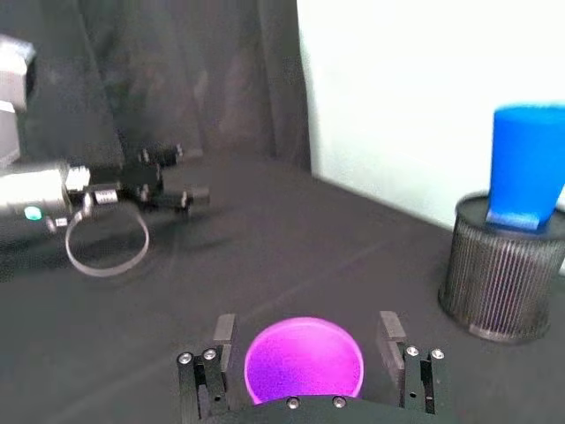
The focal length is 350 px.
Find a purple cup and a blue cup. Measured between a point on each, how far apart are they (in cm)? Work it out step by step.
Purple cup: at (306, 355), depth ~ 21.3 cm
Blue cup: at (528, 134), depth ~ 23.8 cm
Offset across the image ~ 21.0 cm
Depth offset = 23.8 - 21.3 = 2.5 cm
Straight-line distance = sqrt(offset across the image**2 + depth offset**2) = sqrt(21.0**2 + 2.5**2) = 21.1 cm
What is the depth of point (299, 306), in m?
0.344
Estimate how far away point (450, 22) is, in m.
0.630
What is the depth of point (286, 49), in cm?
88.7
